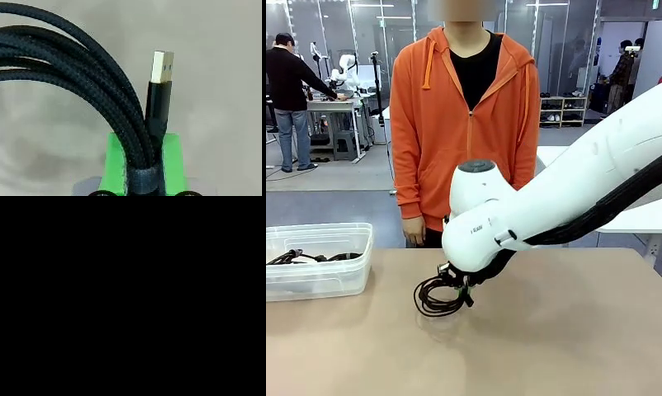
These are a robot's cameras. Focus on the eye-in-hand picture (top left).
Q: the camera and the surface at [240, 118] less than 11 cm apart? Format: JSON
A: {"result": false}
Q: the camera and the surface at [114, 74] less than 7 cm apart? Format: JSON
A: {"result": false}
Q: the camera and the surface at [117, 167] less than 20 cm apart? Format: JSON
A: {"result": true}
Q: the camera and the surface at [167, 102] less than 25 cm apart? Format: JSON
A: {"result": true}
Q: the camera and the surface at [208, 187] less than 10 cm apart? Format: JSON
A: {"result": false}
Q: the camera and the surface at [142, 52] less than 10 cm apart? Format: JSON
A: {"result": false}
